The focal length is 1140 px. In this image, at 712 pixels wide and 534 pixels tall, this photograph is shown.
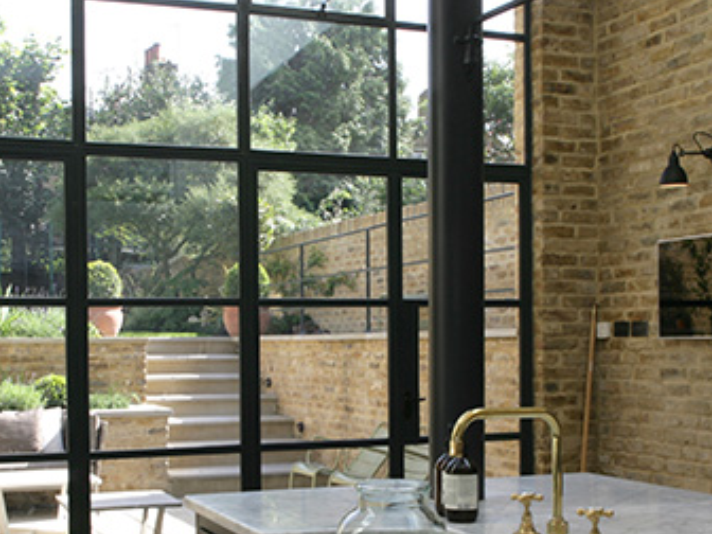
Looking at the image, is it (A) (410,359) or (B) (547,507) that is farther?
(A) (410,359)

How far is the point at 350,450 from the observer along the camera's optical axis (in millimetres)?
6126

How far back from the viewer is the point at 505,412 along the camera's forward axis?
2.31 metres

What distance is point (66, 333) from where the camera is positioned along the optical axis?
574 cm

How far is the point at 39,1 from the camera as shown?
584cm

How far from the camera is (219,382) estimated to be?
5959 millimetres

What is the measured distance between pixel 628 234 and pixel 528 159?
740 millimetres

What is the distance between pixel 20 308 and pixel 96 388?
53 centimetres

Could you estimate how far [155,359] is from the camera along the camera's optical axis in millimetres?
5834

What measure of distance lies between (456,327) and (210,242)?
306 centimetres

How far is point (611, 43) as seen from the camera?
6426 millimetres

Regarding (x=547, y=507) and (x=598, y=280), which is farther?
(x=598, y=280)

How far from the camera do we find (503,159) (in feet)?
21.4

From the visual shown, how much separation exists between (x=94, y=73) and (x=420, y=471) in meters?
2.70

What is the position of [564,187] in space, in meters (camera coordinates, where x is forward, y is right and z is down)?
(6.44, 1.19, -0.45)

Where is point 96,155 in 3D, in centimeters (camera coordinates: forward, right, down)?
(585, -129, -55)

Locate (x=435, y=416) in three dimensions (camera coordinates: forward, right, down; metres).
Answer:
(3.16, 0.22, 0.42)

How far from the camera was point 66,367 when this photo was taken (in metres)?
5.75

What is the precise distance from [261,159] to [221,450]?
5.03ft

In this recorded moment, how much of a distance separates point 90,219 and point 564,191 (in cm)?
259
